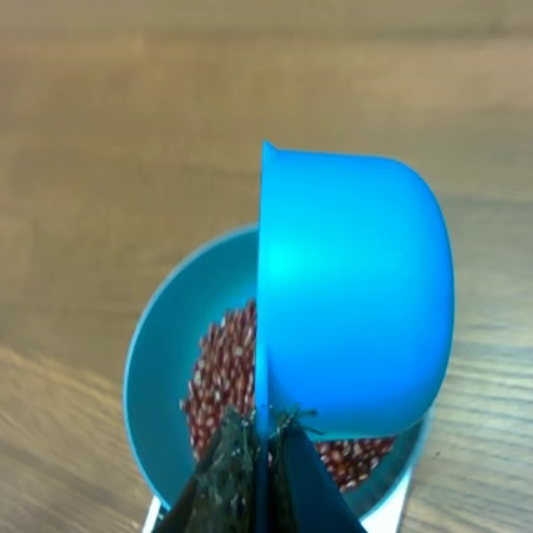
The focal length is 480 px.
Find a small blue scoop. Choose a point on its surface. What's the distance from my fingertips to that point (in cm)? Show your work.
Where the fingertips would meet: pixel (271, 440), depth: about 9.5 cm
Small blue scoop: pixel (354, 253), depth: about 10.7 cm
Ahead = object depth - fingertip depth = 10.7 - 9.5 = 1.2 cm
Right of the fingertips: about 1.8 cm
Down from the fingertips: about -3.7 cm
Distance = sqrt(ahead^2 + right^2 + down^2) = sqrt(1.2^2 + 1.8^2 + (-3.7)^2) = 4.3 cm
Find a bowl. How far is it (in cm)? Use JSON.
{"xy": [209, 286], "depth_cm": 30.5}
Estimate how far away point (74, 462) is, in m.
0.370
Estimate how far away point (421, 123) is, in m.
0.396
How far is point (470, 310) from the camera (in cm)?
32.8
